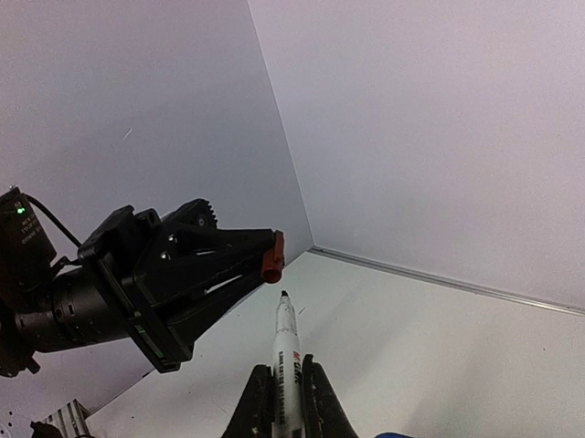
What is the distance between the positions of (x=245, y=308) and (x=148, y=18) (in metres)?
0.670

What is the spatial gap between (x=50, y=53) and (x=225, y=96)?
38.7 cm

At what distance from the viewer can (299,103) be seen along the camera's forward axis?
28.03 inches

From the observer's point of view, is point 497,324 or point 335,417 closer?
point 335,417

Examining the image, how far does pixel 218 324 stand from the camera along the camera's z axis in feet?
2.230

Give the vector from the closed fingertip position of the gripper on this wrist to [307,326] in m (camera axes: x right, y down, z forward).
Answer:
(0.043, 0.161, 0.518)

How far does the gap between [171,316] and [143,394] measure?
513mm

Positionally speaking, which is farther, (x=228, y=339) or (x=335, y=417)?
(x=228, y=339)

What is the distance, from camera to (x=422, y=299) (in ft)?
1.905

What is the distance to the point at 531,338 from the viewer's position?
0.402 m

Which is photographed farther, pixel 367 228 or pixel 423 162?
pixel 367 228

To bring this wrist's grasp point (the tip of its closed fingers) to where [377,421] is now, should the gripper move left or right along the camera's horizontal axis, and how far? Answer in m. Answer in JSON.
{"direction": "right", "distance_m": 0.133}

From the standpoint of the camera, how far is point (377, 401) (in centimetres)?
41.6

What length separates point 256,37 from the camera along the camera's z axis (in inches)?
27.02

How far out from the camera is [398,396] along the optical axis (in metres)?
0.412

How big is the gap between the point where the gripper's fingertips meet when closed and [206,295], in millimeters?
93

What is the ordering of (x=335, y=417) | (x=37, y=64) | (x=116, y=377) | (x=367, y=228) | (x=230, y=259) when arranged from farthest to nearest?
(x=367, y=228)
(x=116, y=377)
(x=37, y=64)
(x=230, y=259)
(x=335, y=417)

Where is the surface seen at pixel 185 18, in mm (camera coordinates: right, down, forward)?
(-213, -431, 552)

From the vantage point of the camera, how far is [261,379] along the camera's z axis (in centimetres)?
8.0

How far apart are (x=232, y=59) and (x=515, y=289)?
31.27 inches

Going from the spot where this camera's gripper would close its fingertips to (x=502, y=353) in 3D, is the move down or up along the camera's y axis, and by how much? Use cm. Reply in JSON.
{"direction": "down", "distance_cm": 16.8}

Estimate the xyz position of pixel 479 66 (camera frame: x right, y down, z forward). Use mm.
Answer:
(312, -249, 398)

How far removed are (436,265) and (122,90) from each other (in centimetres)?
73.8

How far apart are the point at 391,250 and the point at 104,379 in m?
0.716

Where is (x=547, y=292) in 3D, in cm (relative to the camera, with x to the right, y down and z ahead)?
(51.4, 14.0, 46.0)

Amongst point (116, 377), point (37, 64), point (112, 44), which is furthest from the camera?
point (116, 377)

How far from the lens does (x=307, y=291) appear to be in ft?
2.339
